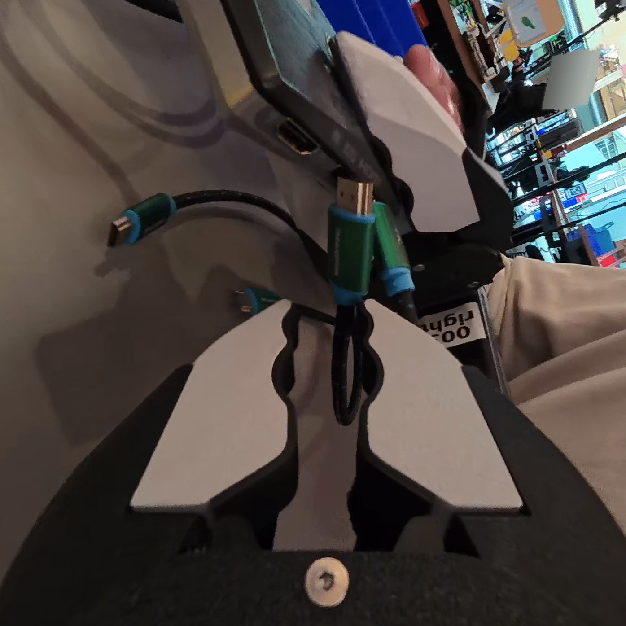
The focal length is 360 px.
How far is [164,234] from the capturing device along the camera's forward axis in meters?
0.208

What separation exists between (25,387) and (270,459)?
12.3 cm

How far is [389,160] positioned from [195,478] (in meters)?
0.116

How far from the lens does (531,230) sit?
3036mm

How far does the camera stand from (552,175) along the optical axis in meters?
3.725

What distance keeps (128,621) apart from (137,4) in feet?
0.886

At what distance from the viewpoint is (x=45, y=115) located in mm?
182

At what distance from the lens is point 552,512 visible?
5.7 cm

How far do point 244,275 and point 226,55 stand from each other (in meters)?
0.168

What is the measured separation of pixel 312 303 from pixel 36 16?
0.707ft

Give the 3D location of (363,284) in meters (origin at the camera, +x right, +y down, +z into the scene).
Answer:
(0.017, -0.009, 0.117)

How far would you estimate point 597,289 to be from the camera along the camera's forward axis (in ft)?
1.281

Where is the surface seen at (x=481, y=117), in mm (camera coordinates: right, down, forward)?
(70, -79, 148)

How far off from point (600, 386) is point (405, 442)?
36.7 centimetres

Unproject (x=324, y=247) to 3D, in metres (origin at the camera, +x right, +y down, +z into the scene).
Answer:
(0.007, -0.030, 0.171)

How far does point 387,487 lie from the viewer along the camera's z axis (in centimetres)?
6.6

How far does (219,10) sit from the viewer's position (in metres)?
0.079

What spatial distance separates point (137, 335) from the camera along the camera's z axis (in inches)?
7.02
